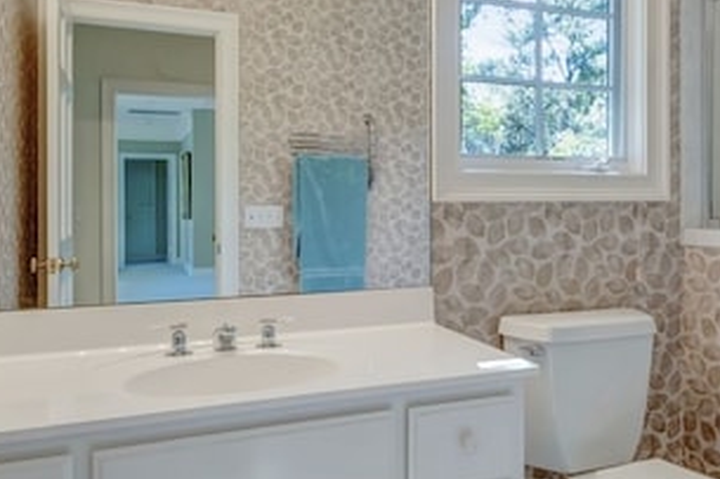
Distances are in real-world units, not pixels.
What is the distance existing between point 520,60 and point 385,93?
0.50 meters

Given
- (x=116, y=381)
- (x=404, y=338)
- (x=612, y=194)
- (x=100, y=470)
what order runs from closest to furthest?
(x=100, y=470), (x=116, y=381), (x=404, y=338), (x=612, y=194)

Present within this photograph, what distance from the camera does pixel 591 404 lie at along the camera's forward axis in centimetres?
183

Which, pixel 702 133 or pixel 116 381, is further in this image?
pixel 702 133

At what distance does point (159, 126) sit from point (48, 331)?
0.51 meters

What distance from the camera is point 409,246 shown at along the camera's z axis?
1.84 m

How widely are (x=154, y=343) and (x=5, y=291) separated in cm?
32

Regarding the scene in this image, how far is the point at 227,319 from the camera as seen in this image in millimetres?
1669

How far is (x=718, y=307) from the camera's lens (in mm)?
2047

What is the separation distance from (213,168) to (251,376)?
503 mm

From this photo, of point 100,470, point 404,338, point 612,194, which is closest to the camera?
point 100,470

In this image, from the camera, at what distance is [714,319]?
6.77 ft

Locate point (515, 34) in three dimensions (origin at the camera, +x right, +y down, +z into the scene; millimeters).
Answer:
(479, -629, 1981)

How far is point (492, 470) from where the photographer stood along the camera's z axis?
1.40 m

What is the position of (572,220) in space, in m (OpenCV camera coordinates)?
(0.65, -0.06, 2.02)

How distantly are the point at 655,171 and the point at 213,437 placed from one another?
1.60 m

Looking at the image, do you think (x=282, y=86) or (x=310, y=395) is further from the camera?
(x=282, y=86)

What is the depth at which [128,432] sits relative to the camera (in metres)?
1.15

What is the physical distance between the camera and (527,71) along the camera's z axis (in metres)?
2.01

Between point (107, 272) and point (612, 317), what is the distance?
132cm

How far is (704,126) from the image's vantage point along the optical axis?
7.03 feet

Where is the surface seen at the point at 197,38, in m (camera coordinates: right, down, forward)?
(-0.39, -0.49, 1.64)
